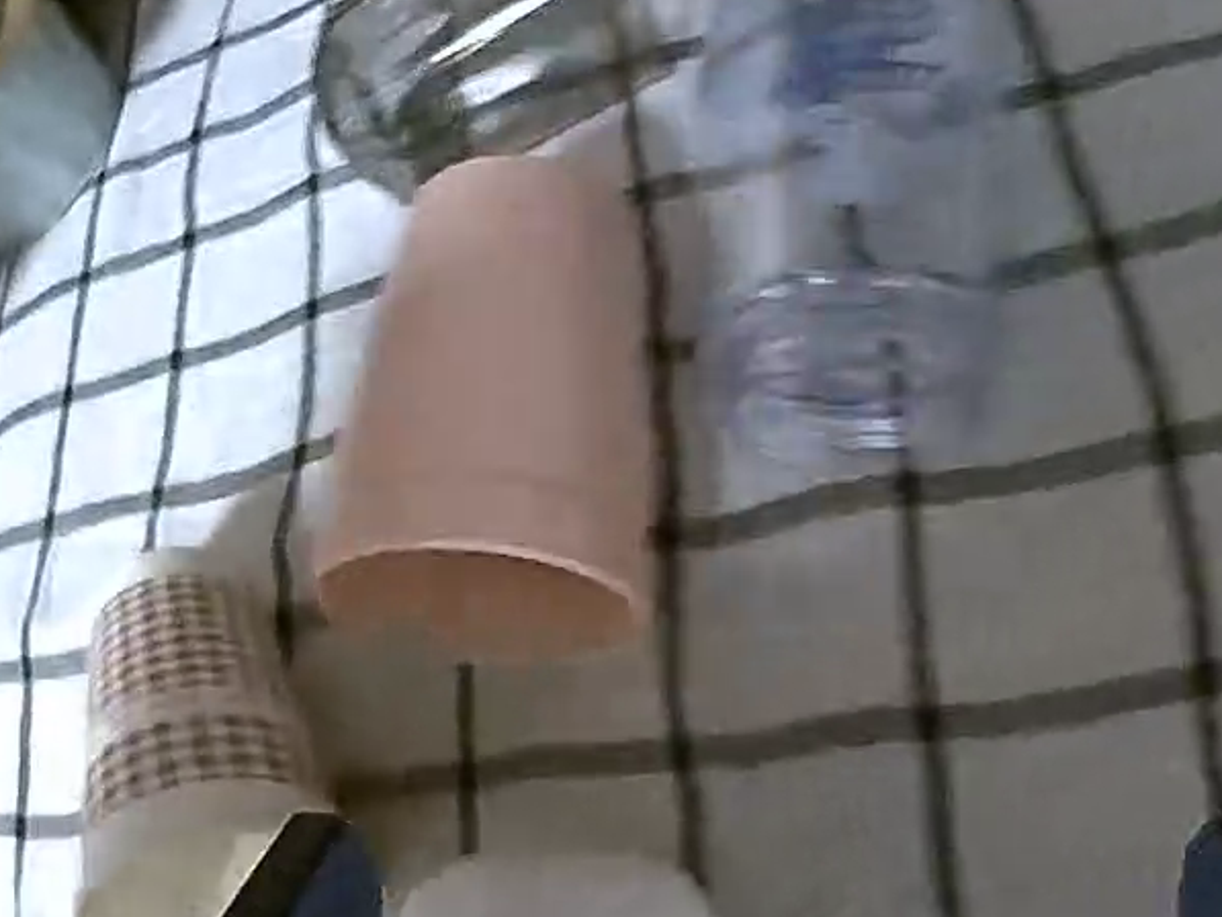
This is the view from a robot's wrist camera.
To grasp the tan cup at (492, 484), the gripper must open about 66 millimeters.
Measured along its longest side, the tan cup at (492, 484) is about 121 millimeters.
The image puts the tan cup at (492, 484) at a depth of 248 millimeters.
